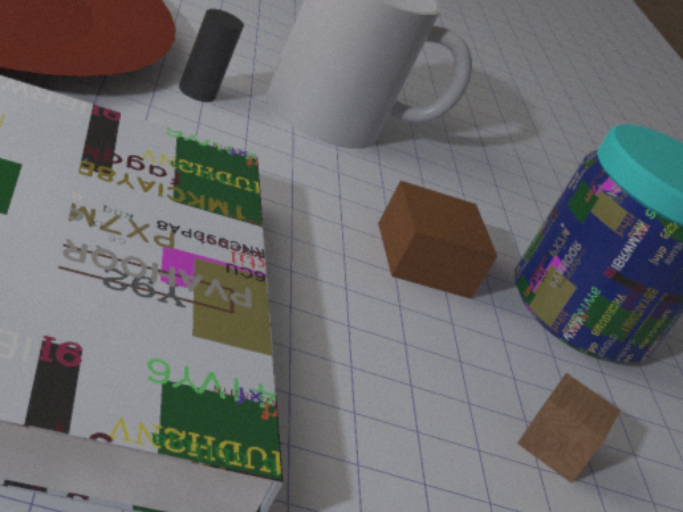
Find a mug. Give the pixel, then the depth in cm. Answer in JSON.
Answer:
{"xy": [360, 53], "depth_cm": 55.5}

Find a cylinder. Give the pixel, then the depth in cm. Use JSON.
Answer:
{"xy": [211, 55], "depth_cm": 54.7}

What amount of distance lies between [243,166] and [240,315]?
112mm

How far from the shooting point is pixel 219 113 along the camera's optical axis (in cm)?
56.2

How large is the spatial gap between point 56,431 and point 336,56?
12.72 inches

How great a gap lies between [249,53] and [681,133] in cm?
44.2

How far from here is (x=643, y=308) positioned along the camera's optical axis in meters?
0.489

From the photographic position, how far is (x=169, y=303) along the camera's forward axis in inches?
14.27

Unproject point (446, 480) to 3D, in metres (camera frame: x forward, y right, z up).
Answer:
(0.392, 0.041, -0.087)

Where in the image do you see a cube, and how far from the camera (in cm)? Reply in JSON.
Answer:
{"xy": [569, 427], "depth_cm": 41.5}

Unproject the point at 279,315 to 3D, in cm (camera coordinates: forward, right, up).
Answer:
(43.2, -2.7, -2.6)

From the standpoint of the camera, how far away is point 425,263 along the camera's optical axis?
494 mm

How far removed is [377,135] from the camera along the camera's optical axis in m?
0.609

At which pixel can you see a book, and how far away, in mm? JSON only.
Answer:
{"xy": [68, 315], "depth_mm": 335}

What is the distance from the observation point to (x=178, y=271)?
1.246 ft

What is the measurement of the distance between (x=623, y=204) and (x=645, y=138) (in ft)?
0.170

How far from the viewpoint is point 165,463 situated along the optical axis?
1.014ft

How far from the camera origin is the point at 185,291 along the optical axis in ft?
1.220
